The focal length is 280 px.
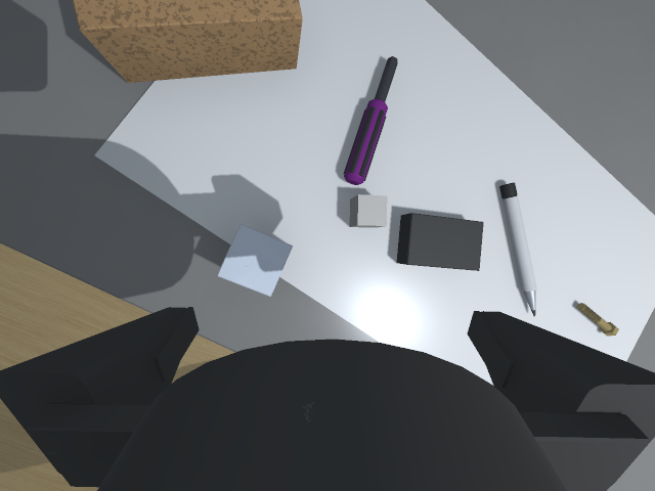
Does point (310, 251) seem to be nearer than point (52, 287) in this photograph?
Yes

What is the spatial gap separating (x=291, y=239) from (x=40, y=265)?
909mm

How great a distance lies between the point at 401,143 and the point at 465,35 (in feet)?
0.416

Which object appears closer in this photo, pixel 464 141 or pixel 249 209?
pixel 249 209

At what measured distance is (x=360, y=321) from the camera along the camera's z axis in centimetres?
24.4

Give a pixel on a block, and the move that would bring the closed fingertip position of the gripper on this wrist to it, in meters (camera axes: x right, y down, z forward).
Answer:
(255, 260), offset (-0.051, -0.018, 0.084)

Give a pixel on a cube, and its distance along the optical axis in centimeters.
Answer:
(368, 211), 22.0 centimeters

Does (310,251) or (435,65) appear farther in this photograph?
(435,65)

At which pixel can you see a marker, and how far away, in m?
[519,242], 0.261 m

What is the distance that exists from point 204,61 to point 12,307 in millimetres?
968

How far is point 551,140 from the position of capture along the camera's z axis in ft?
0.920

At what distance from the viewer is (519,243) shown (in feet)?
0.858

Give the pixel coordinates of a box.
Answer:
(439, 241)

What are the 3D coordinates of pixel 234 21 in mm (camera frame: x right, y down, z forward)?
(-57, -139, 172)

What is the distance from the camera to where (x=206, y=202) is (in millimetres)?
220

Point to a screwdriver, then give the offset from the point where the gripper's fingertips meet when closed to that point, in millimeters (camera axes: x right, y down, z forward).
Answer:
(369,129), offset (33, -123, 120)

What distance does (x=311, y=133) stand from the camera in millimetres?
235

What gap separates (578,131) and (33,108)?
483 millimetres

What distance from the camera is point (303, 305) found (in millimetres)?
237

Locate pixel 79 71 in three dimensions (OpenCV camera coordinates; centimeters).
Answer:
(-18.3, -12.9, 20.5)

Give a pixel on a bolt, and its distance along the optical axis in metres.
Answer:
(599,320), 0.281 metres

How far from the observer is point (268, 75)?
22.8 cm

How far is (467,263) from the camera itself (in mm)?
239
